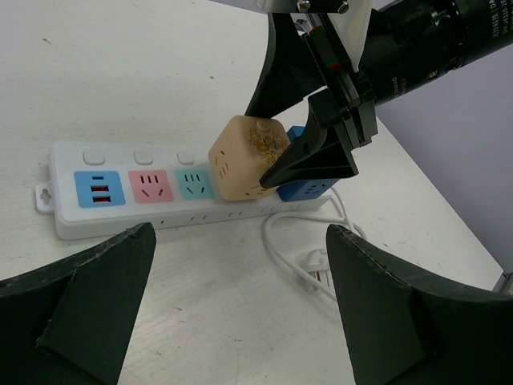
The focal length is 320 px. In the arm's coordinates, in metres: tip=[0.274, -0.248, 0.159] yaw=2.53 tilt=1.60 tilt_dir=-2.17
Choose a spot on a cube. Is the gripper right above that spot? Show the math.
Cube: at (247, 158)
Spot straight below the gripper: (154, 323)
Offset right in the image ≈ 0.025 m
Offset up in the image ≈ 0.103 m
Image right, in the arm's axes = (cos(yaw), sin(yaw)) = (cos(2.53), sin(2.53)) = (-0.819, 0.574)
Image up, in the arm's axes = (-sin(yaw), cos(yaw)) = (-0.574, -0.819)
Move = offset right × image right + offset up × image up = 0.025 × (-0.819, 0.574) + 0.103 × (-0.574, -0.819) = (-0.080, -0.070) m
New position = tip + move = (0.274, -0.248) + (-0.080, -0.070) = (0.194, -0.318) m
Length of the move = √((-0.080)² + (-0.070)²) = 0.106 m
Lined up (within 0.02 m)? 0.106 ≥ 0.02, so no
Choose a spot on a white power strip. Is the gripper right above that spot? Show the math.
White power strip: at (64, 216)
Spot straight below the gripper: (154, 323)
Offset right in the image ≈ -0.086 m
Offset up in the image ≈ 0.051 m
Image right, in the arm's axes = (cos(yaw), sin(yaw)) = (cos(2.53), sin(2.53)) = (-0.819, 0.574)
Image up, in the arm's axes = (-sin(yaw), cos(yaw)) = (-0.574, -0.819)
Move = offset right × image right + offset up × image up = -0.086 × (-0.819, 0.574) + 0.051 × (-0.574, -0.819) = (0.041, -0.091) m
New position = tip + move = (0.274, -0.248) + (0.041, -0.091) = (0.315, -0.339) m
Length of the move = √(0.041² + (-0.091)²) = 0.100 m
Lined up (within 0.02 m)? 0.100 ≥ 0.02, so no
